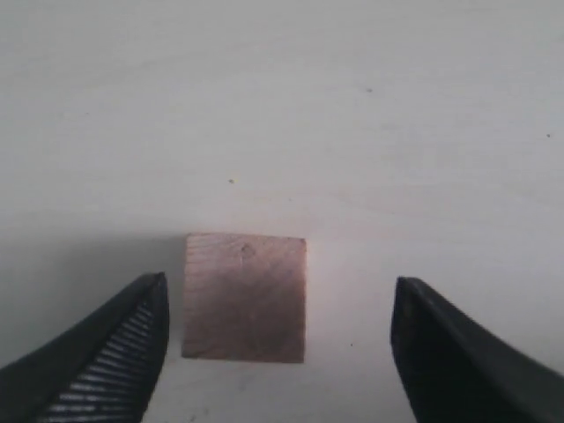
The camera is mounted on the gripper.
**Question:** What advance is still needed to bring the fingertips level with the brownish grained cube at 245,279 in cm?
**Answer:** 1.4 centimeters.

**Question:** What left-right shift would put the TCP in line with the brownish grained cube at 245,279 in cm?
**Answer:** Left: 1.2 centimeters.

